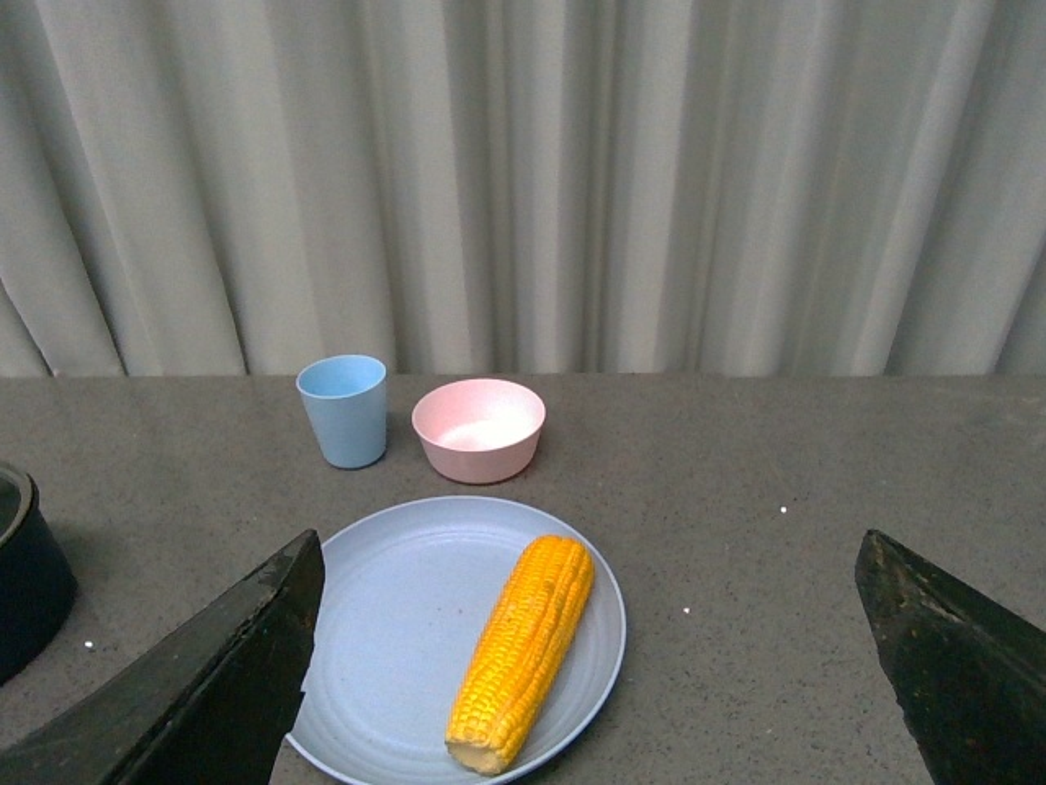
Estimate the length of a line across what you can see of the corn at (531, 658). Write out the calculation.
True span: about 4.9 cm
Edge pixels: (481, 635), (559, 671)
Span in the image = sqrt((559 - 481)^2 + (671 - 635)^2) = 86 px
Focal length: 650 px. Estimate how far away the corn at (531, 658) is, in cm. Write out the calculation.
Distance = focal length * true span / span in the image = 650 * 4.9 / 86 = 37.0 cm
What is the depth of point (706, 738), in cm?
36.1
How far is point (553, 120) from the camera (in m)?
0.618
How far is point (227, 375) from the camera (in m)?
0.745
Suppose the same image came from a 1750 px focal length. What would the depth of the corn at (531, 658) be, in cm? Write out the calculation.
Distance = focal length * true span / span in the image = 1750 * 4.9 / 86 = 99.7 cm
